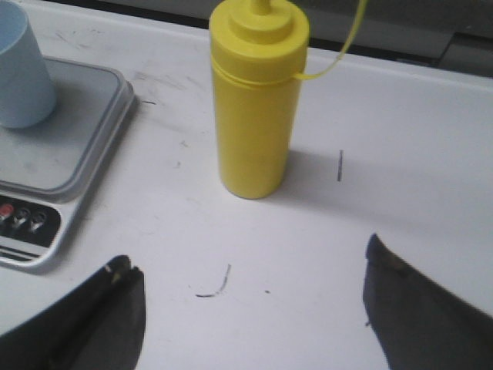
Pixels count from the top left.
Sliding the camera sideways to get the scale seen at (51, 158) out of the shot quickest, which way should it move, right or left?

right

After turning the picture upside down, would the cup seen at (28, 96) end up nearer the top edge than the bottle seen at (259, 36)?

yes

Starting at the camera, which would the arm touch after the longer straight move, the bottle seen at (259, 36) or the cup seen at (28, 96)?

the cup

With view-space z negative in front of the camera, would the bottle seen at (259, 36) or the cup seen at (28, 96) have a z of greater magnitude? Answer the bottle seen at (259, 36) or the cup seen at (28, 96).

the cup

